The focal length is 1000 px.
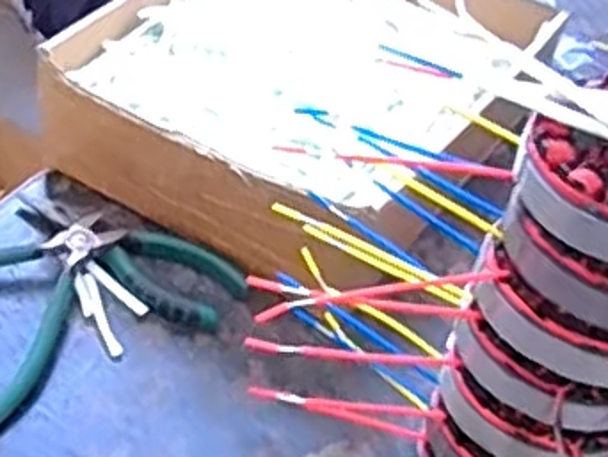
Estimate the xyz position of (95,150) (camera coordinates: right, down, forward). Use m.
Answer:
(-0.133, -0.050, 0.627)

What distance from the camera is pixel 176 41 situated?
0.656 metres

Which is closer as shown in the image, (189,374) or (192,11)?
(189,374)

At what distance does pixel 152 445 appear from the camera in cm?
51.2

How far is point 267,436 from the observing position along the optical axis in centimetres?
52.7

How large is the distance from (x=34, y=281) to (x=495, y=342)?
282 mm

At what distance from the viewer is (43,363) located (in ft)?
1.770

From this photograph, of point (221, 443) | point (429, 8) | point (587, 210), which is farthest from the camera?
point (429, 8)

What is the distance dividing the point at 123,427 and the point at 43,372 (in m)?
0.057

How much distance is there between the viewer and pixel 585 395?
1.351 feet

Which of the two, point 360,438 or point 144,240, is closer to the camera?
point 360,438

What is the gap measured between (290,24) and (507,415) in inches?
14.77

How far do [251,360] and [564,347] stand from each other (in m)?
0.214

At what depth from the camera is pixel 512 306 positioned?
0.405 metres

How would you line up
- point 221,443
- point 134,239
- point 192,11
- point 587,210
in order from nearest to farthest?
point 587,210 → point 221,443 → point 134,239 → point 192,11

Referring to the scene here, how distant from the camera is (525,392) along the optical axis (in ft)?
1.432

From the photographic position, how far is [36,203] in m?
0.631

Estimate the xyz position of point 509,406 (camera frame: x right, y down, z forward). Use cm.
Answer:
(8.7, 7.5, 43.8)

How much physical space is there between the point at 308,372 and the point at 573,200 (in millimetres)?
244

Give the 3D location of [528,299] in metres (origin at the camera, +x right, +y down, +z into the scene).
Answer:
(0.086, 0.027, 0.398)

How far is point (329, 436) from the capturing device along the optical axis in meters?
0.532

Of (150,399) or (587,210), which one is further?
(150,399)

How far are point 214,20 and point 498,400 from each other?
1.186 feet
